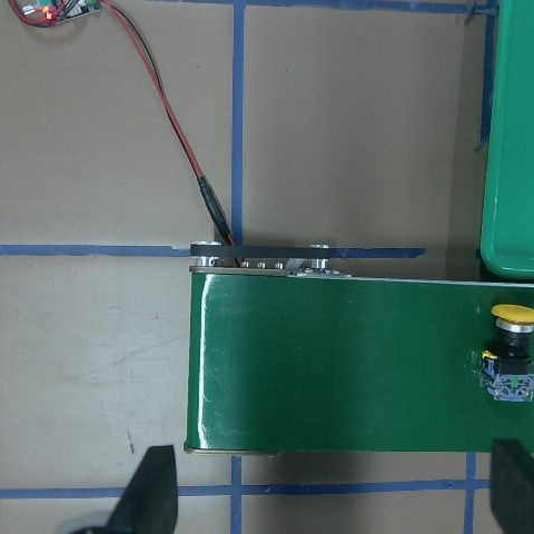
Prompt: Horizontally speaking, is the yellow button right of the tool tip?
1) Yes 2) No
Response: 1

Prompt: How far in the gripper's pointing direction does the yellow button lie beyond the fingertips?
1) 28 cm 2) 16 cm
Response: 1

